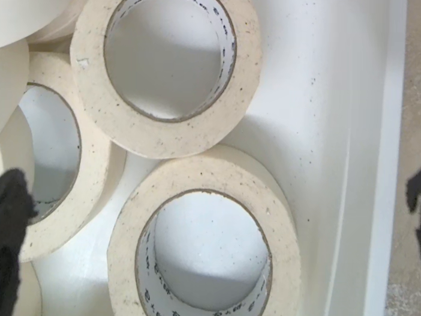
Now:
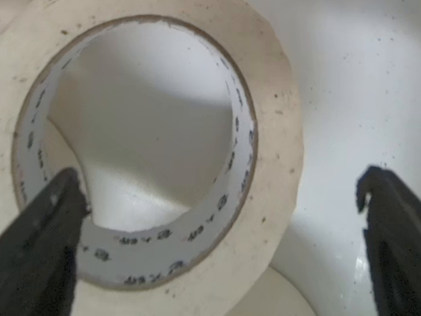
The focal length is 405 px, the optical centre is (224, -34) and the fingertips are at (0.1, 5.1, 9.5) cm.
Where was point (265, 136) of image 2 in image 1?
[241, 44]
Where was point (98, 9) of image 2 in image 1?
out of view
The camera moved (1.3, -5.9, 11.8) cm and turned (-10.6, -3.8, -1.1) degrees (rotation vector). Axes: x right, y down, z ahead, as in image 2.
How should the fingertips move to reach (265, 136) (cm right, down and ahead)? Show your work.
Match in image 1: (241, 44)
Lens distortion: small
With the camera's turn undone = (241, 44) rotated by (10.6, 3.8, 1.1) degrees = (267, -31)
Disparity in y = -31 − 136 = -167 px
Pixels from centre = -31 − (-34) = 3 px
Depth = (focal length × move down − pixels from centre × move ahead) / disparity = (405 × (-5.9) − 3 × 11.8) / (-167) = (-2389.5 − 35.4) / (-167) = -2424.9 / (-167) = 14.5 cm
Right of the camera ≈ 1.5 cm
Down from the camera ≈ 5.7 cm
Offset = (right, down, depth) − fingertips = (1.5, 5.7, 14.5) − (0.1, 5.1, 9.5) = (1.4, 0.6, 5.0) cm
Would the fingertips close on that exact spot? no
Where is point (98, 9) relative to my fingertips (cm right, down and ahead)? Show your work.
Match in image 1: out of view, so can't triangulate
Depth by eye ≈ 14.3 cm
Right of the camera = (x − centre x) × depth / focal length = (98 − 224) × 14.3 / 405 = -4.4 cm
Down from the camera = (y − centre y) × depth / focal length = (9 − (-34)) × 14.3 / 405 = 1.5 cm
Offset = (right, down, depth) − fingertips = (-4.4, 1.5, 14.3) − (0.1, 5.1, 9.5) = (-4.5, -3.6, 4.8) cm
Would the fingertips close on that exact spot? no
